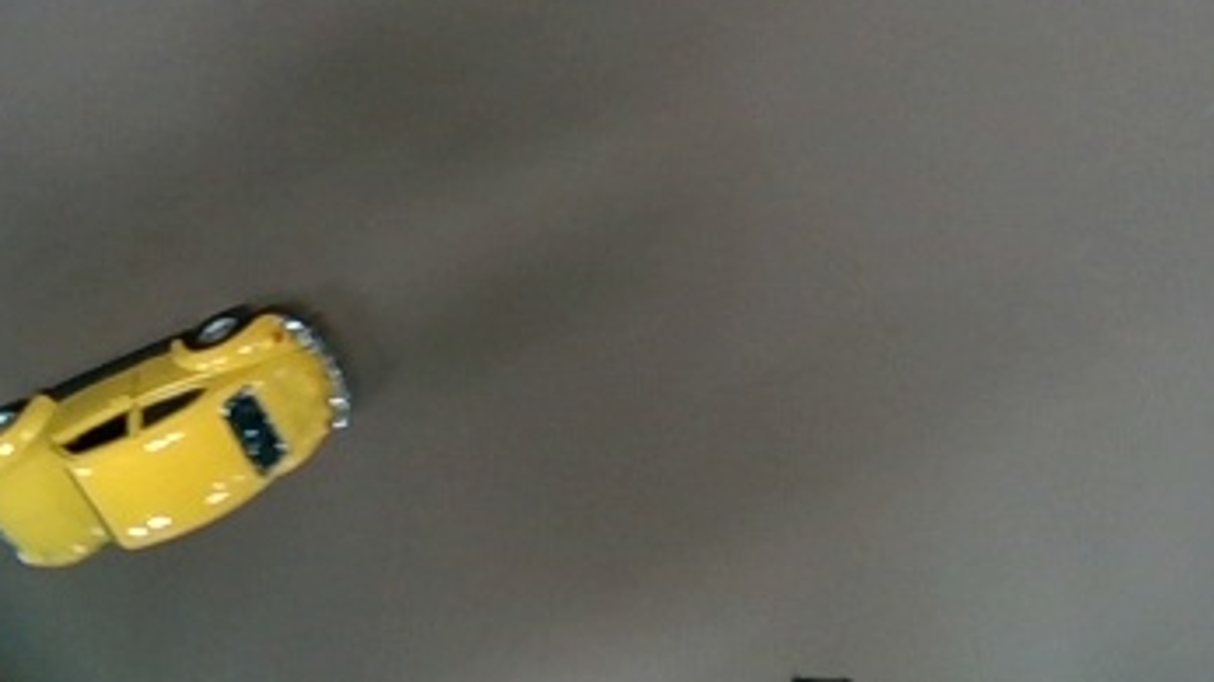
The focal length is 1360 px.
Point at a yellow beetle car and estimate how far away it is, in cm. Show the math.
Pixel: (134, 452)
Edges: (121, 358), (194, 529)
Span in pixels = √((194 - 121)² + (529 - 358)²) = 186 px
Actual span ≈ 5.2 cm
Depth = focal length · actual span / span in pixels = 1360 · 5.2 / 186 = 38.0 cm
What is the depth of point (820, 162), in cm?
38.8
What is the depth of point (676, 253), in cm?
39.4
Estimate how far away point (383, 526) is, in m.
0.420
